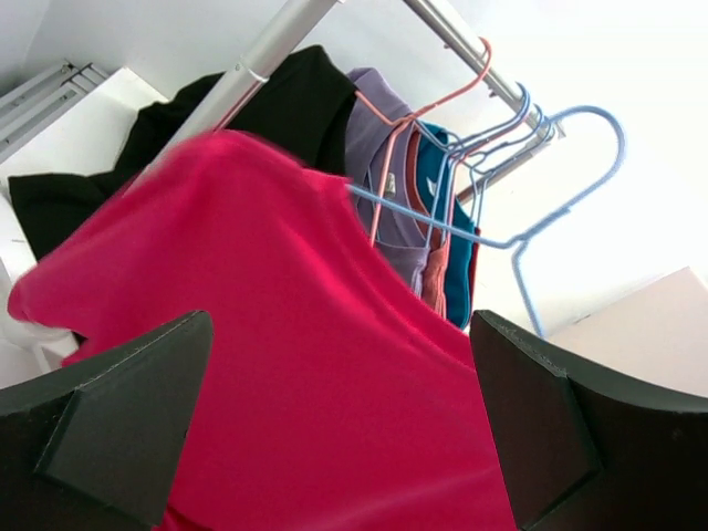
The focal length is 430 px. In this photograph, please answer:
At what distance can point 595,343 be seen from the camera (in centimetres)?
105.8

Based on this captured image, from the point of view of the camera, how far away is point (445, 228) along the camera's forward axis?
0.485 metres

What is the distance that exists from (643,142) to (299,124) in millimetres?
663

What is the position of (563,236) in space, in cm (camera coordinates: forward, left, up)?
(94.7, -45.5, 7.8)

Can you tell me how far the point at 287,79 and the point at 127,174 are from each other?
10.32 inches

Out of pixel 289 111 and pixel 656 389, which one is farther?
pixel 289 111

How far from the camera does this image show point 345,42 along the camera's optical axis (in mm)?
681

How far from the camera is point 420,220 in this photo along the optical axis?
50.0cm

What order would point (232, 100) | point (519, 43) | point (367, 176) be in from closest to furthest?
1. point (232, 100)
2. point (367, 176)
3. point (519, 43)

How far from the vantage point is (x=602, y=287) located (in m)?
1.051

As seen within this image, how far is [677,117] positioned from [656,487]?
2.954ft

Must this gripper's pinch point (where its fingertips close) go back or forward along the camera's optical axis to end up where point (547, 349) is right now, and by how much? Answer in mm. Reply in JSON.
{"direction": "back", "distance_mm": 47}

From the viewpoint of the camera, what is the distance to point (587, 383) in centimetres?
8.0

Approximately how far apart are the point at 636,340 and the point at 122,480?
3.730 feet

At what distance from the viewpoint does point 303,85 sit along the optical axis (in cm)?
47.5

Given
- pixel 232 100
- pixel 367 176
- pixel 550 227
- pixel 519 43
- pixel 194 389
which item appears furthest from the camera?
pixel 550 227

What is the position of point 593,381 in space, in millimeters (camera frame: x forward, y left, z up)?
(82, -45, -21)

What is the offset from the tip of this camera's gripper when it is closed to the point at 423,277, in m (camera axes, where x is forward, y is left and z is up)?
(0.333, -0.080, 0.010)

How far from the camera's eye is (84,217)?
1.643 feet

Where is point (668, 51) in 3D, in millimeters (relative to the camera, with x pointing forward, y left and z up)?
(660, -482, 340)

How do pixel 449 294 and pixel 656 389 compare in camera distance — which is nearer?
pixel 656 389

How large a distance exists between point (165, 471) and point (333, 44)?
704 mm

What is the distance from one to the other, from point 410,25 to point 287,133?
32.9cm

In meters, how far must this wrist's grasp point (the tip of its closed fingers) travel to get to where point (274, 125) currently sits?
0.390

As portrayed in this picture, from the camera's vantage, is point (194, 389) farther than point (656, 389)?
Yes

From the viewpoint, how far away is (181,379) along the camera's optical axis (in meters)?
0.125

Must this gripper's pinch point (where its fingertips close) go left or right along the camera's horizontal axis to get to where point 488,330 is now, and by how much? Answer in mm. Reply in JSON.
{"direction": "right", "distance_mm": 45}
